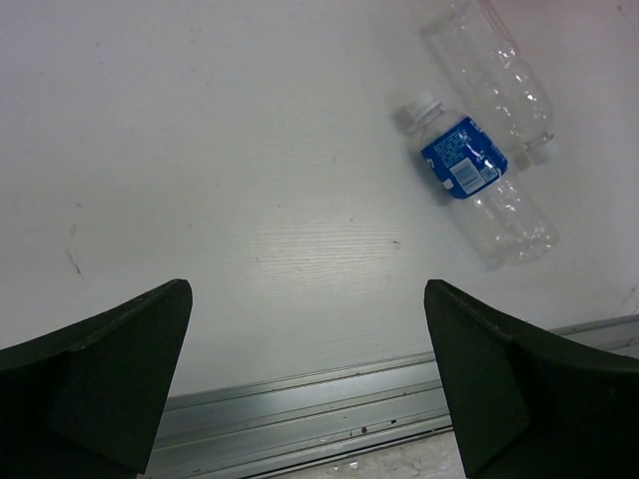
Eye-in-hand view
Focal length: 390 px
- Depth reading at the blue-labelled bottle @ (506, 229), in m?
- That's 0.460 metres.
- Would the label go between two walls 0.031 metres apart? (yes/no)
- No.
